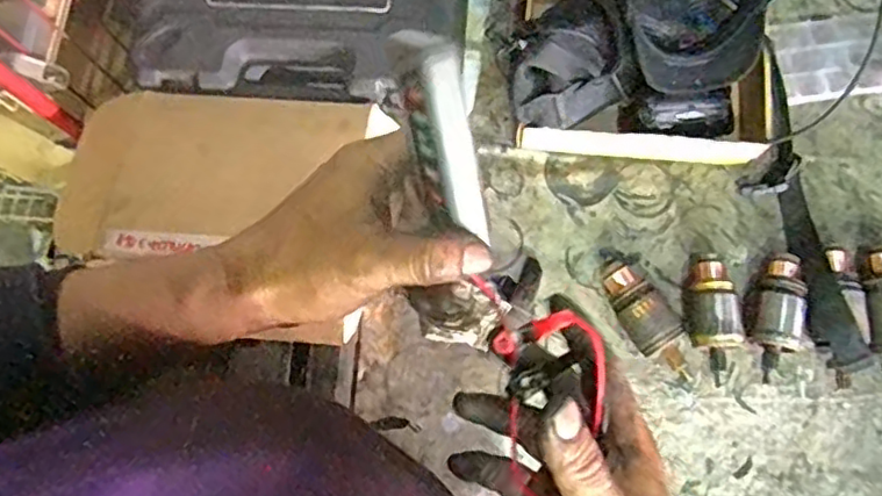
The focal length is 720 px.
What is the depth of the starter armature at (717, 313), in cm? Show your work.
Opposite edges: (702, 256), (722, 385)
Real span ≈ 13.9 cm
Apparent span = √((722 − 702)² + (385 − 256)²) = 131 px
Depth = focal length × real span ÷ apparent span = 720 × 13.9 ÷ 131 = 76.4 cm
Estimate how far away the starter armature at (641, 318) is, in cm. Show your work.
Opposite edges: (604, 259), (691, 380)
Real span ≈ 15.8 cm
Apparent span = √((691 − 604)² + (380 − 259)²) = 149 px
Depth = focal length × real span ÷ apparent span = 720 × 15.8 ÷ 149 = 76.3 cm
